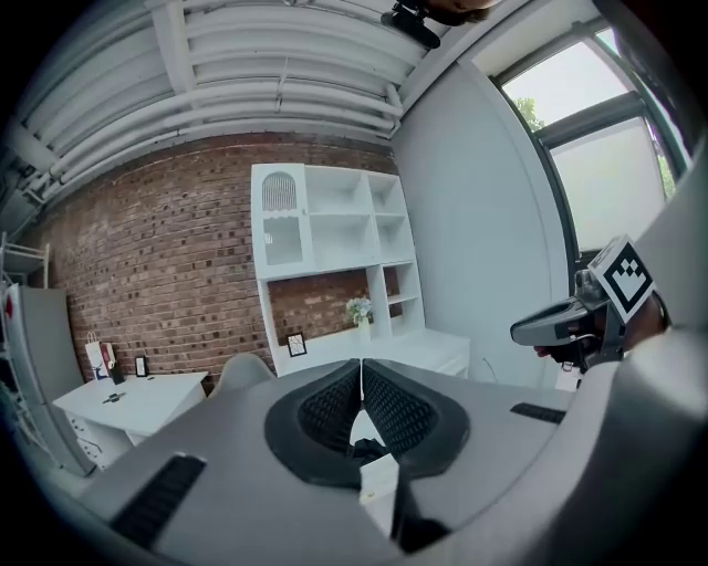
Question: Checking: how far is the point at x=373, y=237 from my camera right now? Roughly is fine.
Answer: 102 cm, roughly.

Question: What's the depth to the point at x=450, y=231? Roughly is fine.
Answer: The camera is 116 cm from the point at x=450, y=231.

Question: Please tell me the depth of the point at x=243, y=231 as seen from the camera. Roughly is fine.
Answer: It's about 96 cm away.

